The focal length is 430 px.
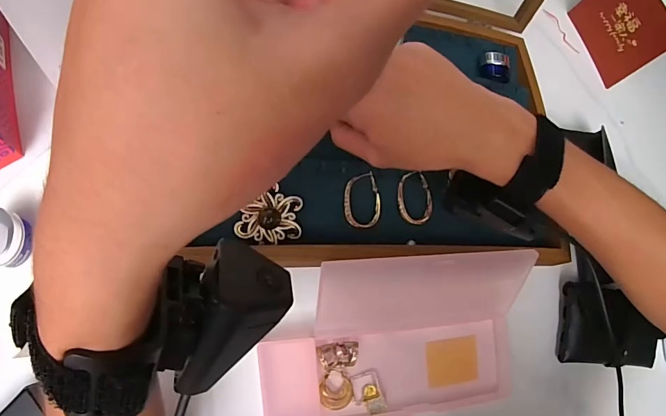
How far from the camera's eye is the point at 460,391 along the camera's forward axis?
12.91 inches

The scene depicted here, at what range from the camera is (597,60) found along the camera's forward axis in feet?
1.596

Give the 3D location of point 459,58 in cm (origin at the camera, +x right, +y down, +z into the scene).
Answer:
(12.9, -15.8, 40.8)

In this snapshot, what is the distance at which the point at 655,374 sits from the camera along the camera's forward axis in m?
0.371

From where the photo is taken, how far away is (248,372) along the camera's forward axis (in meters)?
0.301

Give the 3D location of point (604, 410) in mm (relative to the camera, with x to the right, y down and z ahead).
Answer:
(305, 198, 359)

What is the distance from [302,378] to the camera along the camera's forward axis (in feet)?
0.951

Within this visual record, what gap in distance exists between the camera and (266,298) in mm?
147

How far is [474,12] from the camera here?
40.7 cm

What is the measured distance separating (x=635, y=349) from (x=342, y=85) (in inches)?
18.33

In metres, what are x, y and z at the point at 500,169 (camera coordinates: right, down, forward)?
(0.101, -0.027, 0.244)

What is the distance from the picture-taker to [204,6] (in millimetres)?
73

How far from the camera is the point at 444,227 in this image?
13.60 inches
